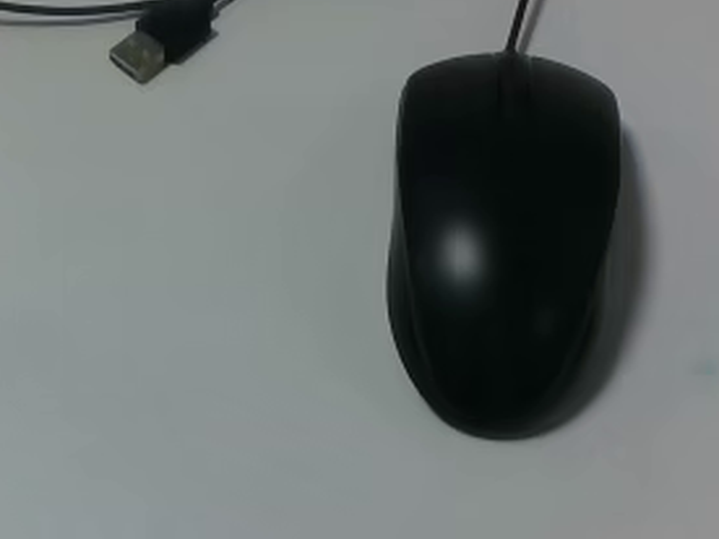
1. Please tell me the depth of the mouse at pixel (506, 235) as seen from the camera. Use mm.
Around 378mm
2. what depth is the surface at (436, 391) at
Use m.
Around 0.388m
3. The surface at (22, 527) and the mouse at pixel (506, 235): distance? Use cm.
Around 13.6cm
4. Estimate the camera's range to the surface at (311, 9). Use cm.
Around 47.4cm
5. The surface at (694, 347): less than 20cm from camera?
No
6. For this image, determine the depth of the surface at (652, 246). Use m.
Around 0.432m
